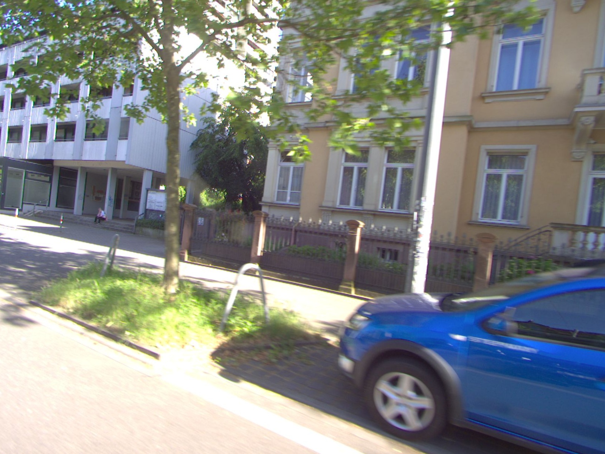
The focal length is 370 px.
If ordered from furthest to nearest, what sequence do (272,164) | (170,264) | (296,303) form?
1. (272,164)
2. (296,303)
3. (170,264)

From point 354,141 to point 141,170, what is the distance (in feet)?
80.5

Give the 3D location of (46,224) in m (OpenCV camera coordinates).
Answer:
(-16.06, -0.12, 22.54)

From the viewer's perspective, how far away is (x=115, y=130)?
79.9 feet

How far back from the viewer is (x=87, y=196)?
33203mm

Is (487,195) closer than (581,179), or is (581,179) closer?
(581,179)

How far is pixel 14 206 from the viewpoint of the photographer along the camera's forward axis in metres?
28.4

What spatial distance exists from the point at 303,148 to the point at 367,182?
729 cm

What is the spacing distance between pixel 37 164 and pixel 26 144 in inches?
95.5

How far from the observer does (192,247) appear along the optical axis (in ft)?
43.9

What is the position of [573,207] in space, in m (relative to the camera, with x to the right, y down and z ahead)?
(7.53, -0.51, 10.83)

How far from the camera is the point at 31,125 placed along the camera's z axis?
97.8 ft

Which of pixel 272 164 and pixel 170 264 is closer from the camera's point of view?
pixel 170 264

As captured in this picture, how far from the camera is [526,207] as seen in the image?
11.3 m

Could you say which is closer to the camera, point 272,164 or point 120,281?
point 120,281

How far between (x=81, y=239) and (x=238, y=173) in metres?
12.1

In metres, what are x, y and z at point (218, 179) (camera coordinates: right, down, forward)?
(-5.78, -3.14, 25.35)

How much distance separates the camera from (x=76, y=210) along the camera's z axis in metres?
28.6

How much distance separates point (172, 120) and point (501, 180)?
1059 cm

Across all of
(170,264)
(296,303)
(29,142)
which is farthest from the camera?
(29,142)

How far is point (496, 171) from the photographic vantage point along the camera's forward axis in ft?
39.3

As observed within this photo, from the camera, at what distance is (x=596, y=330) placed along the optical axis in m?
3.67

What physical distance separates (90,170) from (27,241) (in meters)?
19.0
